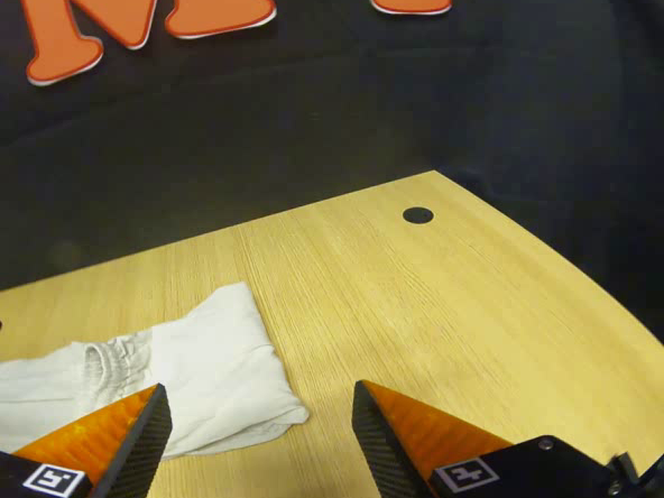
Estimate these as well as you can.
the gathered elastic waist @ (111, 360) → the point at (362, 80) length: 61 centimeters
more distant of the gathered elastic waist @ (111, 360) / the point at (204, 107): the point at (204, 107)
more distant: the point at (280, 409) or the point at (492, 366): the point at (492, 366)
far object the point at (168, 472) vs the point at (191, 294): the point at (191, 294)
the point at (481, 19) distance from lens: 53 centimeters
